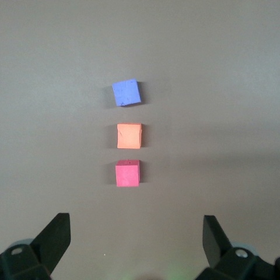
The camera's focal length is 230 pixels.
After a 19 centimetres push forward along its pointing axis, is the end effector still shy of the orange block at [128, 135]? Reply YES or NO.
YES
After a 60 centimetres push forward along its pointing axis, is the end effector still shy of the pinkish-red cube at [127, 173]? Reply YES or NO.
NO
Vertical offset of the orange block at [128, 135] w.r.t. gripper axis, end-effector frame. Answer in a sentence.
Move 4.2 centimetres up.
